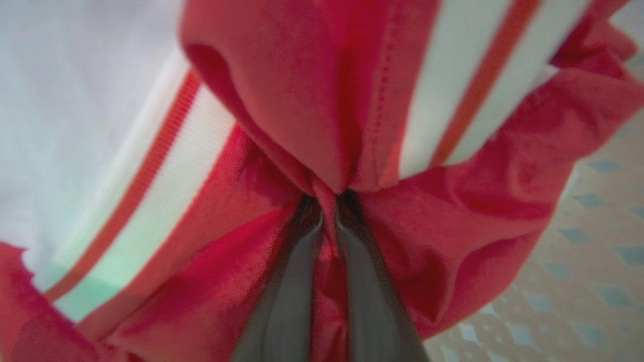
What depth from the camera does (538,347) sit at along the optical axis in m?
0.165
